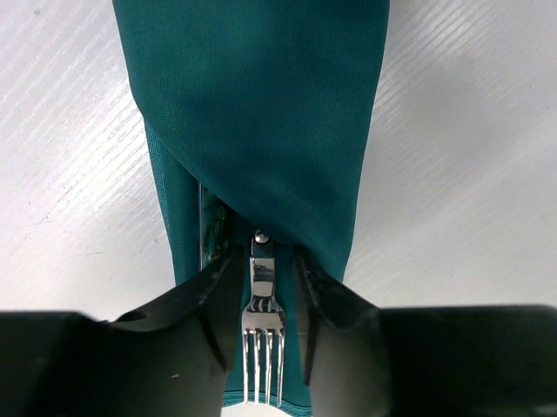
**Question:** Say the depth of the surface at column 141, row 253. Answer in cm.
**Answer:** Roughly 16.6 cm.

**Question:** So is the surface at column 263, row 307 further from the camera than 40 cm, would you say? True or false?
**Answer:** False

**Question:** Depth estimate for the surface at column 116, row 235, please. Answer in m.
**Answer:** The surface at column 116, row 235 sits about 0.160 m away.

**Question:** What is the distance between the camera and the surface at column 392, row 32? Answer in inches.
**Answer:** Approximately 5.0 in.

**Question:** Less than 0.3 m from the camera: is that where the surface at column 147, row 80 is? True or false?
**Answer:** True

